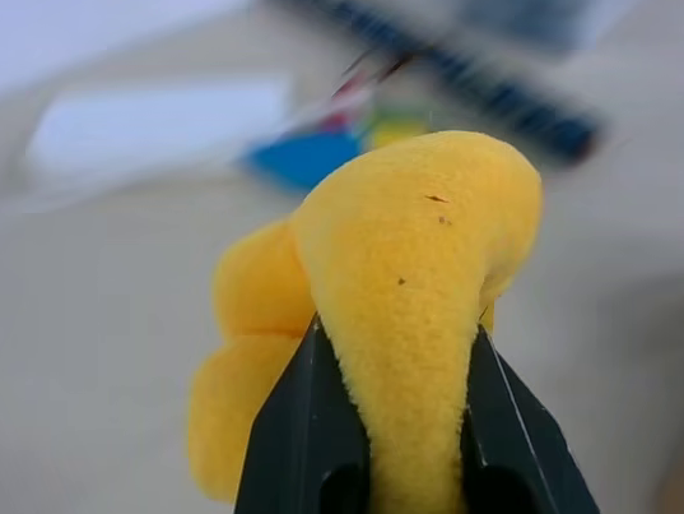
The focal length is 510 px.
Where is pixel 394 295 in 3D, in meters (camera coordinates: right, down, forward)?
(0.007, 0.005, 0.064)

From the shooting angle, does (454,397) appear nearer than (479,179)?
Yes

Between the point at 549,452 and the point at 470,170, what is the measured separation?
0.048m

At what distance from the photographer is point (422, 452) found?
0.188 feet

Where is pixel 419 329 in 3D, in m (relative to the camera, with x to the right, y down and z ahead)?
(0.010, 0.009, 0.062)

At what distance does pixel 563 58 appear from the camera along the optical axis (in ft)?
1.286

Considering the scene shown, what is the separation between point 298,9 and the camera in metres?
0.485

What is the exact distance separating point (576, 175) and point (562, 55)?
13.4 cm

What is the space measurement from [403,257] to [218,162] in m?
0.321

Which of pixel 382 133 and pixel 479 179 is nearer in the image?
pixel 479 179

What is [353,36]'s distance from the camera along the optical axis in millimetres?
415

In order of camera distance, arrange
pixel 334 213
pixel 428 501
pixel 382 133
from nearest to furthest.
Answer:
pixel 428 501 → pixel 334 213 → pixel 382 133

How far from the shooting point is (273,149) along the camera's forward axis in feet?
1.183

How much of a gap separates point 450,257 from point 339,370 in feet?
0.071

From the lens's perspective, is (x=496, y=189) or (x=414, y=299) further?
(x=496, y=189)

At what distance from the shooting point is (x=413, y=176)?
0.080 metres

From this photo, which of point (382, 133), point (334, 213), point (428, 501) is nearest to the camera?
point (428, 501)

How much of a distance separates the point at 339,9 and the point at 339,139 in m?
0.191

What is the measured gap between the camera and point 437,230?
0.233 feet

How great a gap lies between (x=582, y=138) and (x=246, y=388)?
1.024 feet

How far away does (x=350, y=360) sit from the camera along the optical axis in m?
0.064

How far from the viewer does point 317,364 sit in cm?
6.5

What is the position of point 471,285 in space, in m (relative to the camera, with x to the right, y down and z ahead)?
(0.018, 0.004, 0.070)
